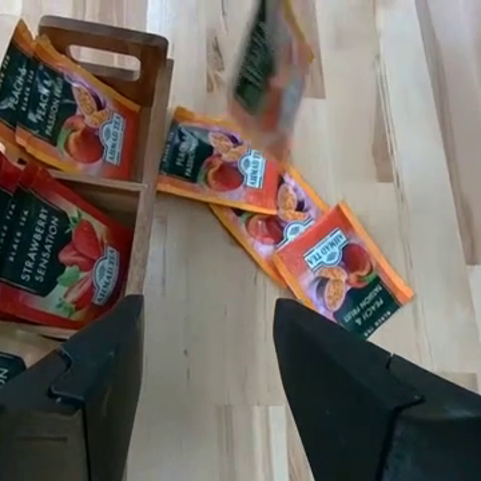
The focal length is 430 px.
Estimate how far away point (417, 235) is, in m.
0.29
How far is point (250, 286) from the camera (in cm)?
26.4
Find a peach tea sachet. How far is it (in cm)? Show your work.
Pixel: (341, 278)
Edges: (306, 230), (378, 325)
Apparent size = sqrt((378 - 306)^2 + (325 - 230)^2) = 119 px
True size: about 7.5 cm
Distance = focal length * true size / apparent size = 430 * 7.5 / 119 = 27.1 cm
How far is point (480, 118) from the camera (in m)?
0.33
